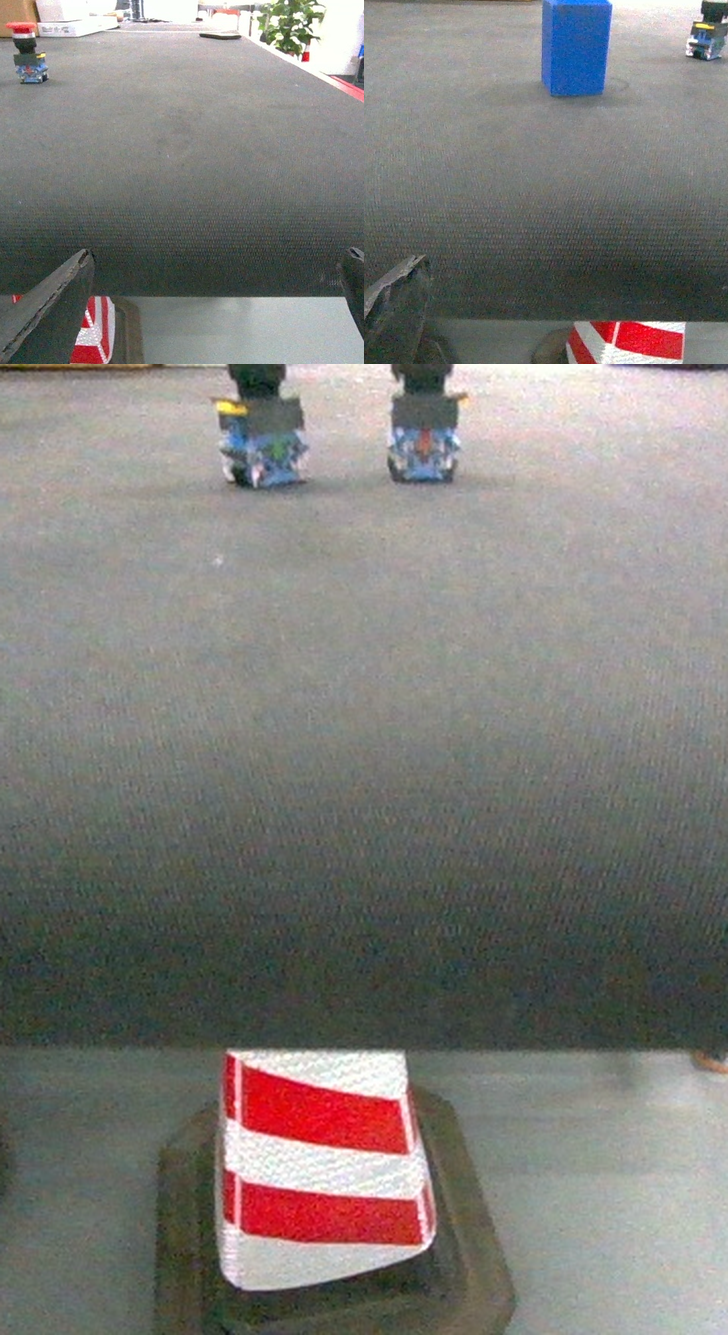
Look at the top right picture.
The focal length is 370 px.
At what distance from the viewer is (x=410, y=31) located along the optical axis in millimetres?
550

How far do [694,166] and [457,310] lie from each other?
14.7 cm

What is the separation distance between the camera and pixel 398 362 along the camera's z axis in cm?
8.3

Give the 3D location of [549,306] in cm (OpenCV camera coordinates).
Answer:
(0.2, 6.0, 17.6)

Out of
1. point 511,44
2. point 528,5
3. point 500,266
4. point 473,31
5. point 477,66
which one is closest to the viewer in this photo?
point 500,266

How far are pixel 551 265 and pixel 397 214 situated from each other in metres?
0.078

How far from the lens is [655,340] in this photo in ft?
2.066

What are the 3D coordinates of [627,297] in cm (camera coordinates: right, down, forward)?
(3.8, 5.5, 17.3)

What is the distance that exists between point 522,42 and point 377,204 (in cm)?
37.1

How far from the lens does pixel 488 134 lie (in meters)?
0.236

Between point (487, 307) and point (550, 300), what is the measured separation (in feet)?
0.100

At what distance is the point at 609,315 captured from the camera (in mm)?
179

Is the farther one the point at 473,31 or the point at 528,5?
the point at 528,5

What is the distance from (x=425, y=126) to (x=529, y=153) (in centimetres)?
8.0

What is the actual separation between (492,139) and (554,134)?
39mm

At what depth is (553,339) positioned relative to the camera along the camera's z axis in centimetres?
95.3

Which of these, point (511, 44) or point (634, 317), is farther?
point (511, 44)

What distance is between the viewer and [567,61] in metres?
0.286

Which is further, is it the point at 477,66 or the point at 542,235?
the point at 477,66

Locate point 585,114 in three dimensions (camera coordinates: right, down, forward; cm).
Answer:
(2.8, -4.8, 26.7)

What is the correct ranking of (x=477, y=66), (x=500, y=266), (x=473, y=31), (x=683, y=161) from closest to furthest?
(x=500, y=266) → (x=683, y=161) → (x=477, y=66) → (x=473, y=31)

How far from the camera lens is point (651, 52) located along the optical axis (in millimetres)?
452

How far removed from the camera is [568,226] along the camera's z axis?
172mm
